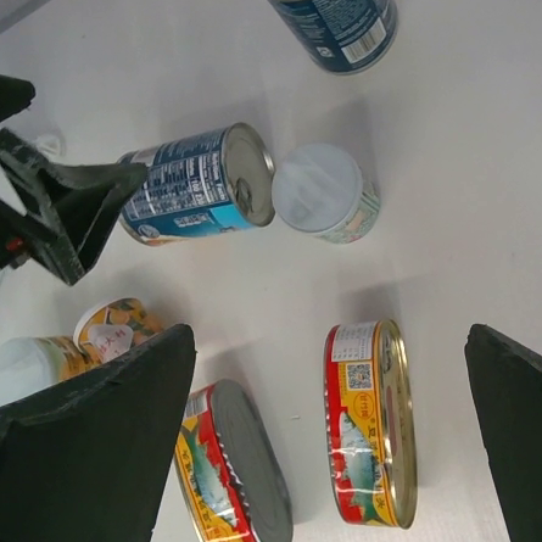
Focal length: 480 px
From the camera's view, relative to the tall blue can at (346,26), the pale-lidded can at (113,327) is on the left.
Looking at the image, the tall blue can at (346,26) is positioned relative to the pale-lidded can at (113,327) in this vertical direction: up.
